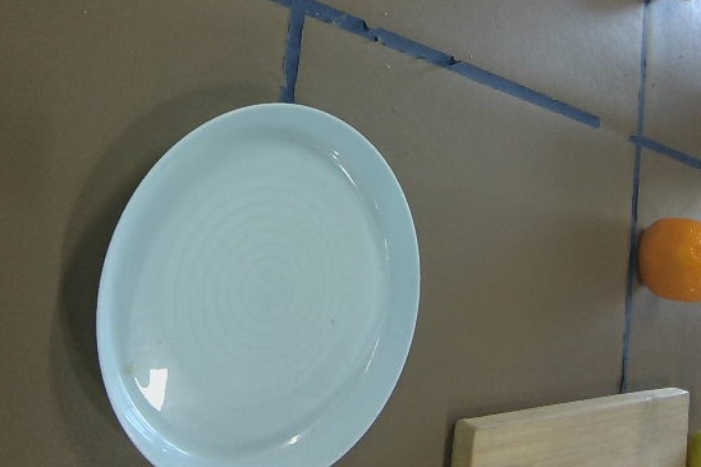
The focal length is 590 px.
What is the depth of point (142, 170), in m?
0.27
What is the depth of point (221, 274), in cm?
29.0
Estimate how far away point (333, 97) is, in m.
0.34
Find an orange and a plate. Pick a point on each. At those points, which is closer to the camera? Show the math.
Orange: at (670, 242), depth ≈ 52.8 cm
Plate: at (259, 291), depth ≈ 30.2 cm
Depths: 30.2 < 52.8
Answer: plate
